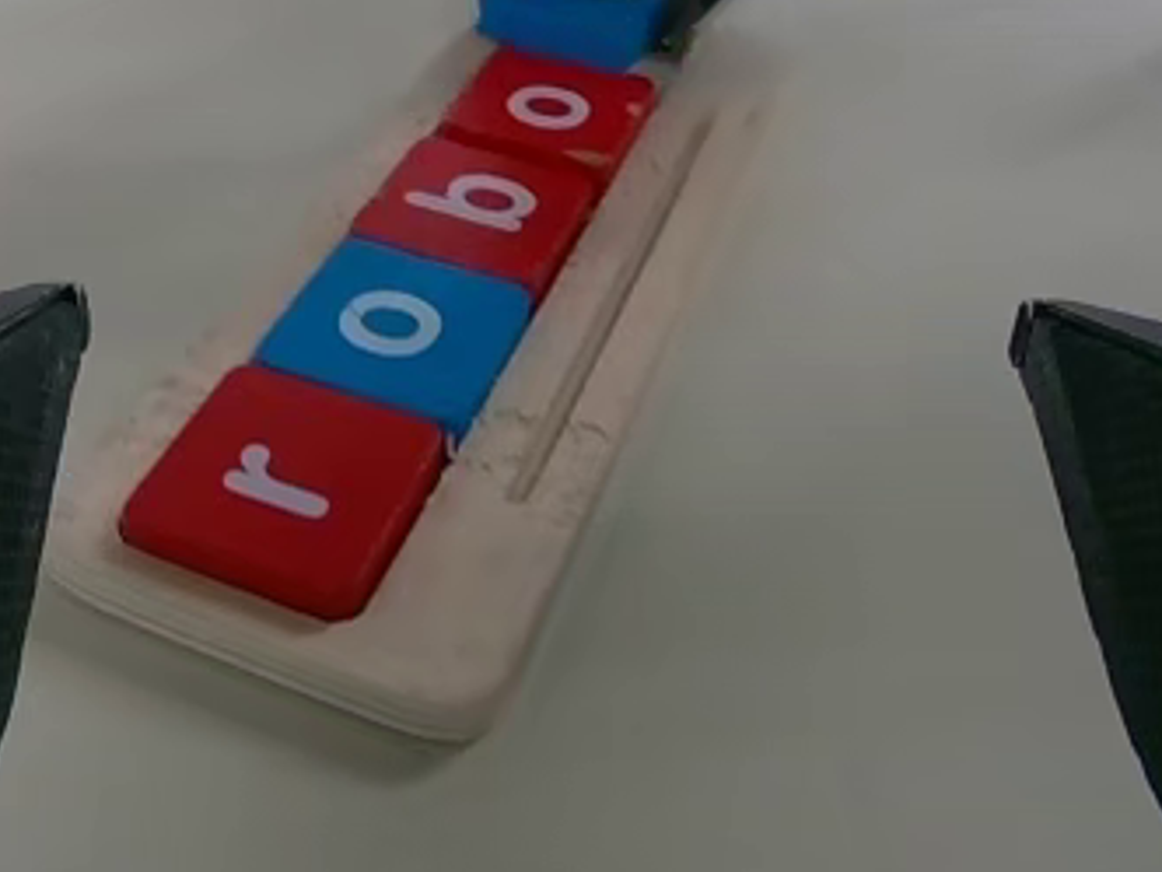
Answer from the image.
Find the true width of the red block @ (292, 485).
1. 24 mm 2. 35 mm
2.
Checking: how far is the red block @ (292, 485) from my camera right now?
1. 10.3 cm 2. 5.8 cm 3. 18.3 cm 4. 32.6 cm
3.
